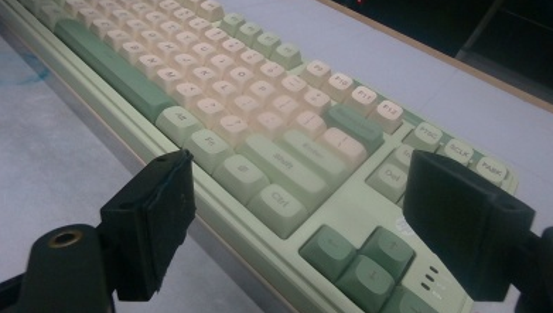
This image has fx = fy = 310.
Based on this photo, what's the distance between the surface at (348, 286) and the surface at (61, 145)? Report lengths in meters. Around 0.165 meters.
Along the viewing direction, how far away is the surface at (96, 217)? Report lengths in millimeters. Around 143 millimeters.
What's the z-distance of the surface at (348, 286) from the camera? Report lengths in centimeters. Around 11.9 centimeters.
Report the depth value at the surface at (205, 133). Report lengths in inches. Around 6.2 inches.
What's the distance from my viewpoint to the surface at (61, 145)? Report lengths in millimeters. Around 168 millimeters.
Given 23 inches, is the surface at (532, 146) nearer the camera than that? Yes.
